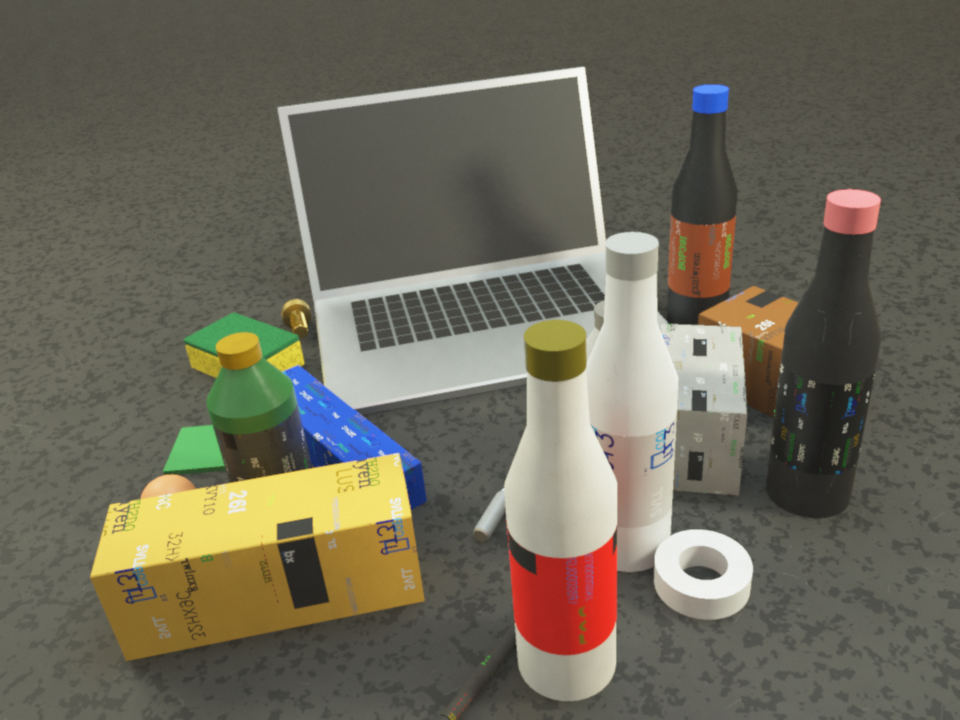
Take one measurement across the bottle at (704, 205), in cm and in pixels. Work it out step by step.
Physical size ≈ 5.9 cm
Opposite edges: (671, 203), (736, 207)
Apparent size = √((736 - 671)² + (207 - 203)²) = 65 px
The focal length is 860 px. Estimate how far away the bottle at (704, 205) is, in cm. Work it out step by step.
Distance = focal length · physical size / apparent size = 860 · 5.9 / 65 = 78.1 cm
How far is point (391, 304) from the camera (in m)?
0.927
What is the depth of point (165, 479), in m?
0.645
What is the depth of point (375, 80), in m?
1.876
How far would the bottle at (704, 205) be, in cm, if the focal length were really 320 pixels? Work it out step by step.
Distance = focal length · physical size / apparent size = 320 · 5.9 / 65 = 29.0 cm
